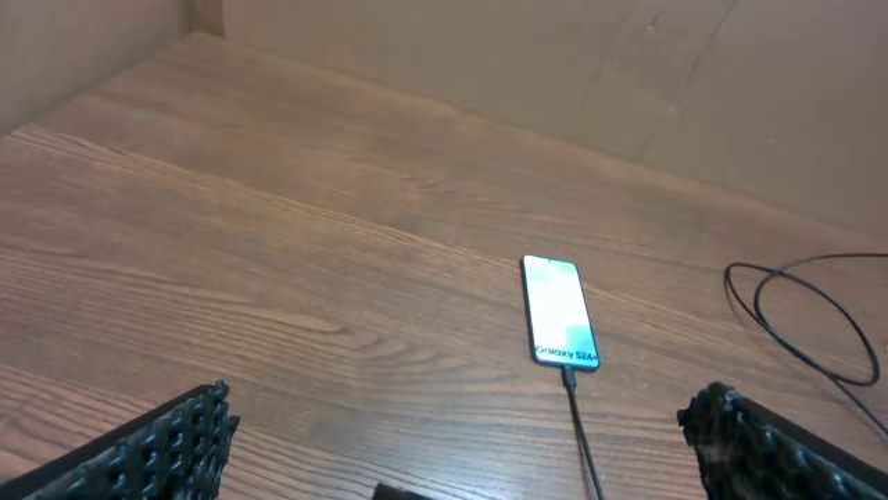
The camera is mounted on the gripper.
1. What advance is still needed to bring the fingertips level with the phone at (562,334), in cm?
34.3 cm
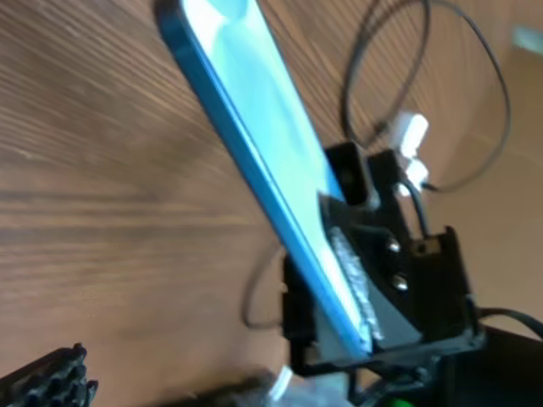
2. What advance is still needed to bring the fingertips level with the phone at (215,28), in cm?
6.2 cm
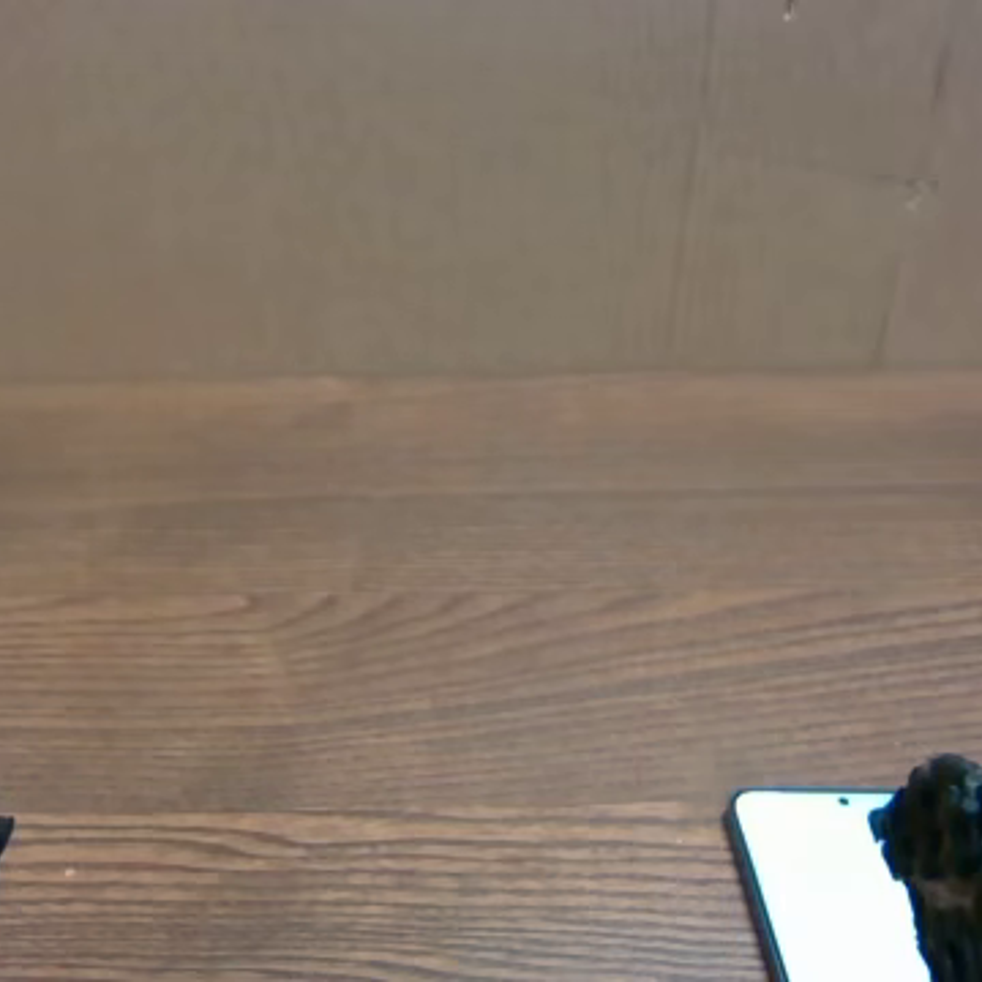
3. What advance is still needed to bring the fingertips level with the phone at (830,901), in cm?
11.2 cm
